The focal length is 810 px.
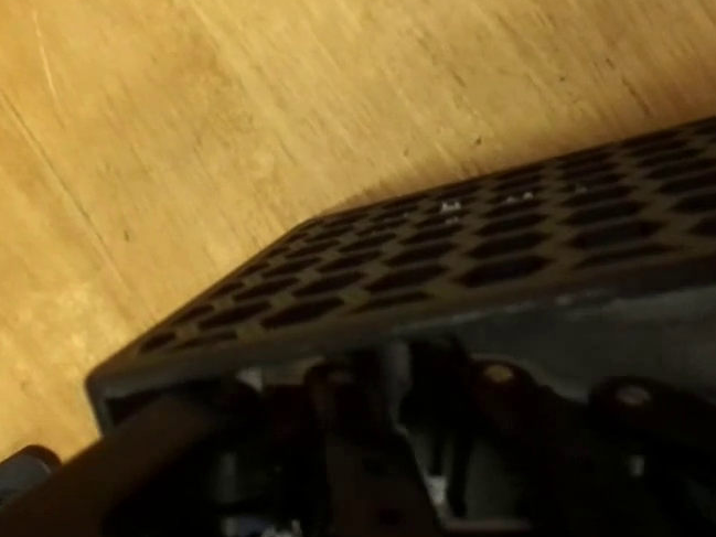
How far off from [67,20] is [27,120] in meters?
0.038

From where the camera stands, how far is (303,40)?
0.784ft

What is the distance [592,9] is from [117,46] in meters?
0.141

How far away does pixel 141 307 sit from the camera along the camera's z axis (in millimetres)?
273

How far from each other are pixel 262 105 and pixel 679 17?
11.4 centimetres

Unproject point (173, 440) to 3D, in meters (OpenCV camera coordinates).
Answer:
(-0.025, 0.023, 0.107)

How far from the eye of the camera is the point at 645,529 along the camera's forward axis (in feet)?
0.307

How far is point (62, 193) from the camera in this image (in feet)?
0.881

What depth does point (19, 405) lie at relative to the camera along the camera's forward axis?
0.295 m

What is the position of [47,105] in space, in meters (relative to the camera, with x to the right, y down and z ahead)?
(-0.105, -0.056, 0.261)

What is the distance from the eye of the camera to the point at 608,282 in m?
0.115

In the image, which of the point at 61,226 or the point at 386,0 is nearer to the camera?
the point at 386,0

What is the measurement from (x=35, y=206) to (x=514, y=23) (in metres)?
0.168

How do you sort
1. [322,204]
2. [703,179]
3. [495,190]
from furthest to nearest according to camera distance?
[322,204]
[495,190]
[703,179]

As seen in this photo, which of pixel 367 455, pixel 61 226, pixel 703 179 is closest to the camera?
pixel 367 455

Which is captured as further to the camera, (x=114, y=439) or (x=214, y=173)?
(x=214, y=173)

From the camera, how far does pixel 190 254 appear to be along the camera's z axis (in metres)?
0.264

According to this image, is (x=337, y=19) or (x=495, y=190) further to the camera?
(x=337, y=19)

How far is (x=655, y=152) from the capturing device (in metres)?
0.192

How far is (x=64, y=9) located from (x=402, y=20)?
0.363ft

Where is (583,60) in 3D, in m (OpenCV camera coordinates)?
(0.059, -0.056, 0.227)

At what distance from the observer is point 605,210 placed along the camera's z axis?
154 millimetres
